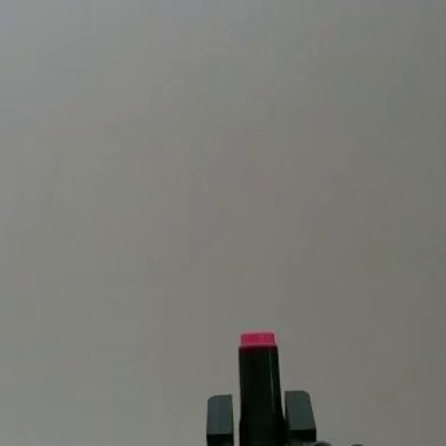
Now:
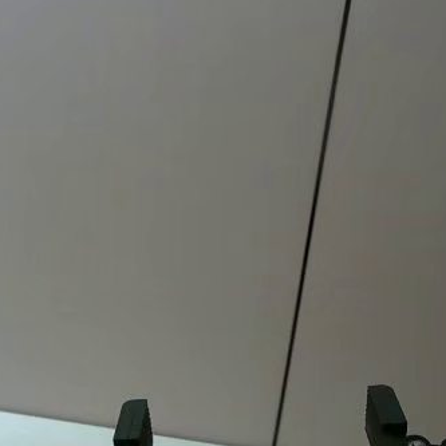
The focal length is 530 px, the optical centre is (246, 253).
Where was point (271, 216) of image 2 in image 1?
[415, 266]
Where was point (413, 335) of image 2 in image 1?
out of view
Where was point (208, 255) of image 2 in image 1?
[333, 319]
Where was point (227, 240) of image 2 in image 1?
[358, 299]
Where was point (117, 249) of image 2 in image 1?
[216, 316]
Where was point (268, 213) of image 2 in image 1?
[411, 263]
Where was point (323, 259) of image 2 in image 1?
out of view
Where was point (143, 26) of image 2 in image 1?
[260, 45]
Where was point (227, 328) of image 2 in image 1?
[356, 416]
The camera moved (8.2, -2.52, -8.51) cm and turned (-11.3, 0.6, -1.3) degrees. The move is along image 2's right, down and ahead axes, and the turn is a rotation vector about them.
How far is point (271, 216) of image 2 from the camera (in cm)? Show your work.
Same point in image 1: (415, 266)
Lens distortion: small
Without the rotation = (415, 266) rotated by (11.3, -0.6, 1.3) degrees = (412, 165)
Parallax in x = 412 − 271 = 141 px
Pixels from centre = 412 − 246 = 166 px
Depth = (focal length × move right − pixels from centre × move ahead) / parallax = (530 × 8.2 − 166 × (-8.51)) / 141 = (4346 − (-1412.66)) / 141 = 5758.66 / 141 = 40.8 cm
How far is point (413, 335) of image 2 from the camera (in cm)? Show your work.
Same point in image 1: out of view, so can't triangulate
Estimated depth ≈ 42.2 cm
